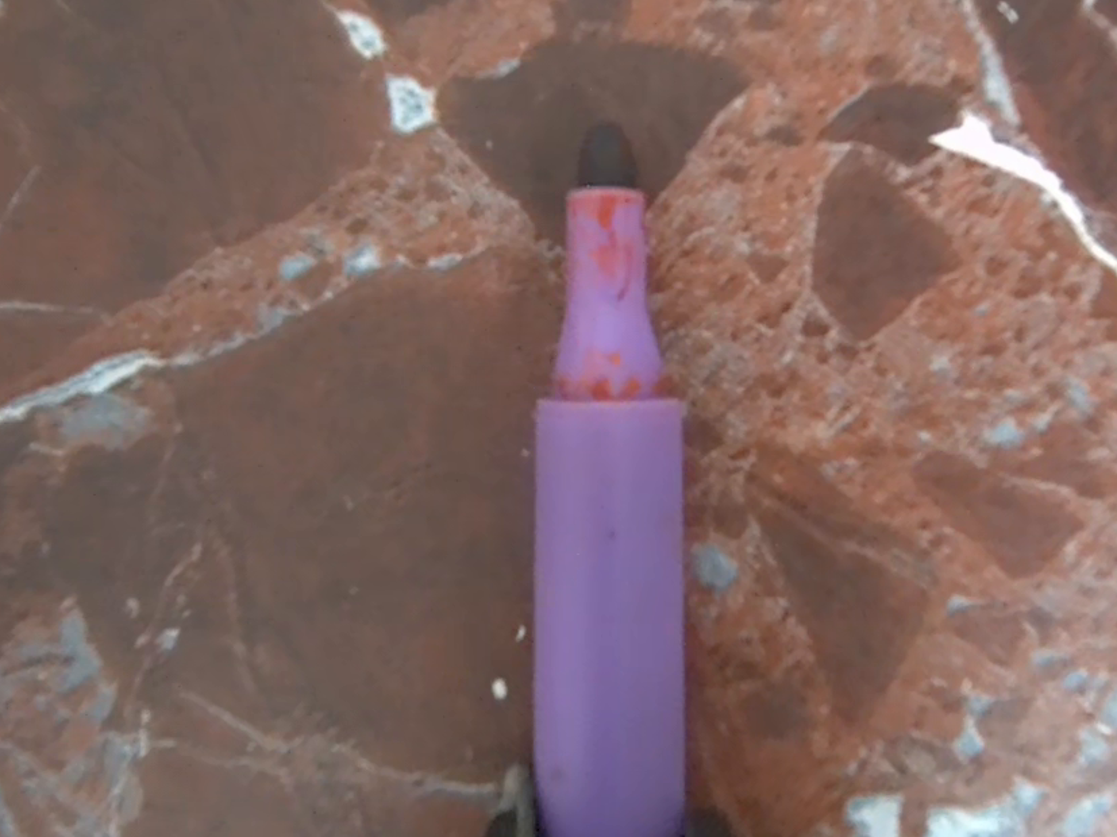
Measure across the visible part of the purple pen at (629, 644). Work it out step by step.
Physical size: about 1.4 cm
Endpoints: (535, 644), (682, 644)
Size in pixels = 682 - 535 = 147 px
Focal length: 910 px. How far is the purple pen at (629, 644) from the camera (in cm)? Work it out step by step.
Depth = focal length * physical size / size in pixels = 910 * 1.4 / 147 = 8.7 cm
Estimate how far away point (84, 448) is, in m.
0.11
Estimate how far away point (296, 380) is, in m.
0.10
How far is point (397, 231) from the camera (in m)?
0.10
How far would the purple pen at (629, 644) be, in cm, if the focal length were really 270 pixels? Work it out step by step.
Depth = focal length * physical size / size in pixels = 270 * 1.4 / 147 = 2.6 cm
